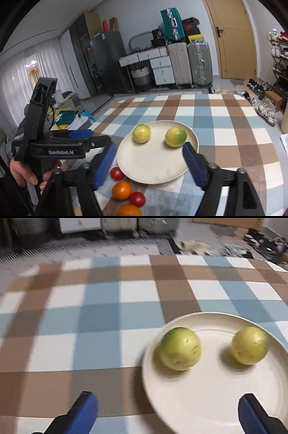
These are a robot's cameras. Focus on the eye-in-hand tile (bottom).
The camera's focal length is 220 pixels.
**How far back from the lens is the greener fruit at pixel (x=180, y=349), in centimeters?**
22.2 cm

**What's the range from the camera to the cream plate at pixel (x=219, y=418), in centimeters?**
21.8 cm

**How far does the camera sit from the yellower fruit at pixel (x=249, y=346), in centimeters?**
24.9 cm

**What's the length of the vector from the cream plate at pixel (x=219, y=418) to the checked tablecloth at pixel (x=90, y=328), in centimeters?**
21.3 cm

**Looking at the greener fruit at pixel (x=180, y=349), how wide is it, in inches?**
1.8 in

